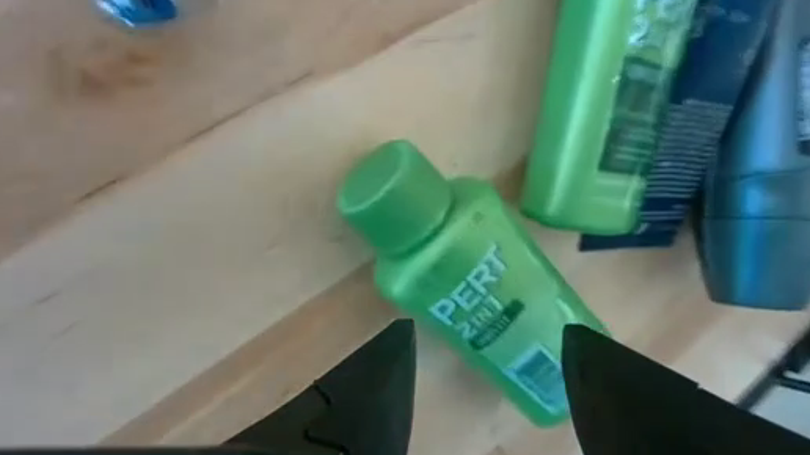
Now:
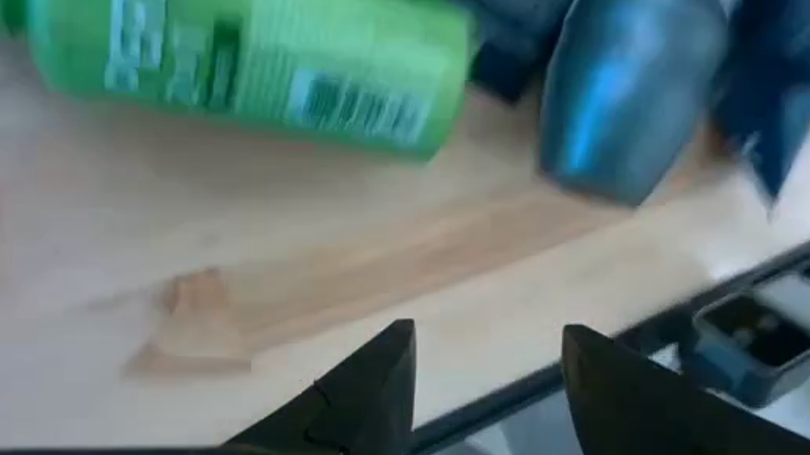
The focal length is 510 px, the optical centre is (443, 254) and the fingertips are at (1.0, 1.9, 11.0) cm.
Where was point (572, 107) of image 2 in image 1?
[732, 255]
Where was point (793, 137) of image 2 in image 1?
out of view
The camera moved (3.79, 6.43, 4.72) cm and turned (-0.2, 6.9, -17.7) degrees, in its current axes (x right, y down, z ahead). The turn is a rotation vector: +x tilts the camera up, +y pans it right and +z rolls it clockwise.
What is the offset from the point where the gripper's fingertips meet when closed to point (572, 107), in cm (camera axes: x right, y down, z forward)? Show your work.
In image 1: (732, 255)
Lens distortion: small
Corrected for the turn = (732, 255) rotated by (0.2, -6.9, 17.7) degrees = (644, 327)
Disparity in y = 327 - 107 = 220 px
Pixels from centre = 327 - 254 = 73 px
Depth = (focal length · move down - pixels from centre · move ahead) / disparity = (510 · 6.43 - 73 · 4.72) / 220 = (3279.3 - 344.56) / 220 = 2934.74 / 220 = 13.3 cm
Right of the camera = (x - centre x) · depth / focal length = (572 - 443) · 13.3 / 510 = 3.4 cm
Down from the camera = (y - centre y) · depth / focal length = (107 - 254) · 13.3 / 510 = -3.8 cm
From the fingertips = (right, down, depth) - fingertips = (3.4, -3.8, 13.3) - (1.0, 1.9, 11.0) = (2.4, -5.7, 2.3) cm
Between the fingers? no
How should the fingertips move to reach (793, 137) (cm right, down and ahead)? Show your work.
In image 1: out of view, so can't triangulate
Depth by eye ≈ 18.7 cm
Right of the camera ≈ 13.0 cm
Down from the camera ≈ -4.4 cm
From the fingertips = (right, down, depth) - fingertips = (13.0, -4.4, 18.7) - (1.0, 1.9, 11.0) = (12.0, -6.3, 7.7) cm
Between the fingers? no
